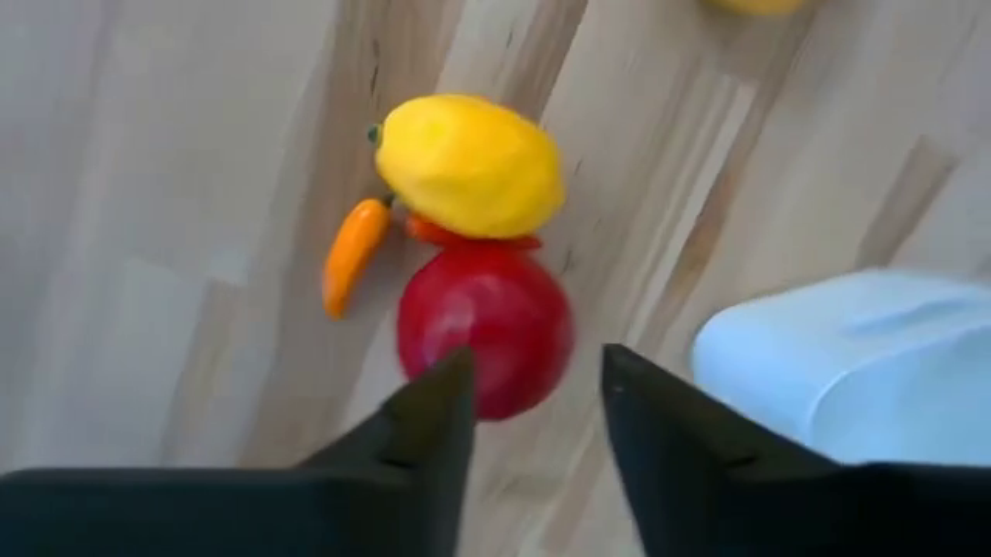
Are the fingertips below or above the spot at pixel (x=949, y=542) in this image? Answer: Above
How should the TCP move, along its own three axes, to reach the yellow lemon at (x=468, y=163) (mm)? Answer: Left 20 mm, up 36 mm, forward 69 mm
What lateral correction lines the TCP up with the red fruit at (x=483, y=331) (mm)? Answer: Left 15 mm
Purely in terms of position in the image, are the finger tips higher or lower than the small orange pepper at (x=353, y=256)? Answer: Lower
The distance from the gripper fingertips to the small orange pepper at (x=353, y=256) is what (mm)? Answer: ~112 mm
